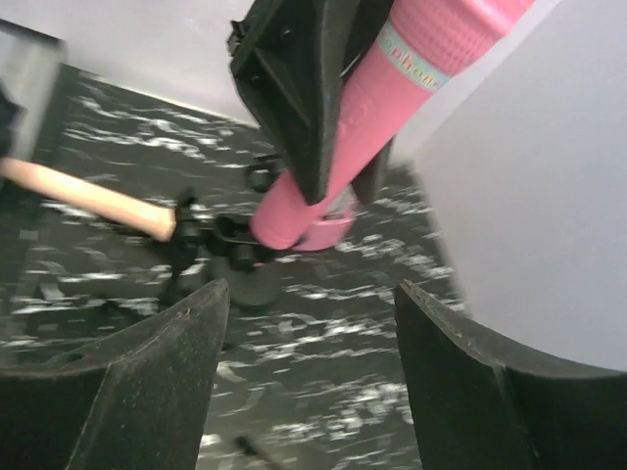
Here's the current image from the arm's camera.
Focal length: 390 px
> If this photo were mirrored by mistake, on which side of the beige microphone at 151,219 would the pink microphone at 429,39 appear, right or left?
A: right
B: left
B
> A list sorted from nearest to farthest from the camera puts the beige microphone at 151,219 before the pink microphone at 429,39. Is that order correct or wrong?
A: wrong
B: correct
A
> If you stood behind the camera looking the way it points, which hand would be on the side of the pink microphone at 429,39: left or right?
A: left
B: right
B
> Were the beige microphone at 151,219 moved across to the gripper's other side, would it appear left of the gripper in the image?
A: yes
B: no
B
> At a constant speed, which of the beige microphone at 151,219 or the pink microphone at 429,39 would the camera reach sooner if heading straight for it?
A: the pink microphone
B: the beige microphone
A
